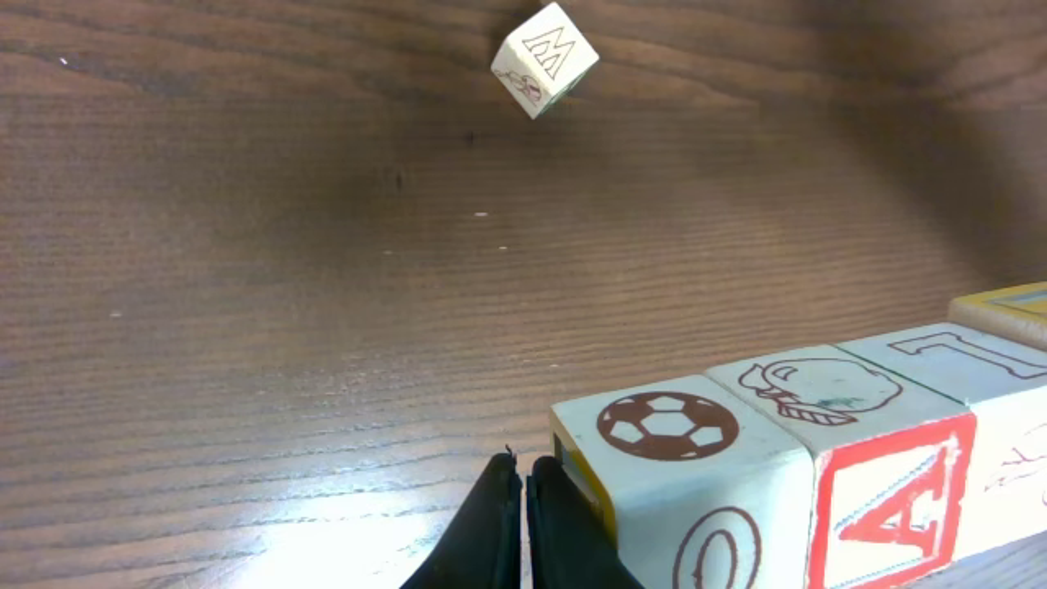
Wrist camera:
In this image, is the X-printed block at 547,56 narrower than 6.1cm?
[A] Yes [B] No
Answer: A
